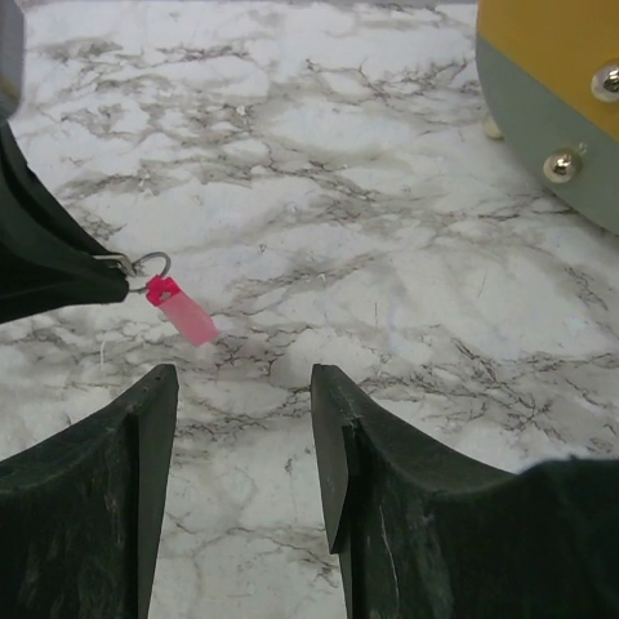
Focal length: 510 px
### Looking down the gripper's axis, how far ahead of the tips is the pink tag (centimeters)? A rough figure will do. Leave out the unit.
12

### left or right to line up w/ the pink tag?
left

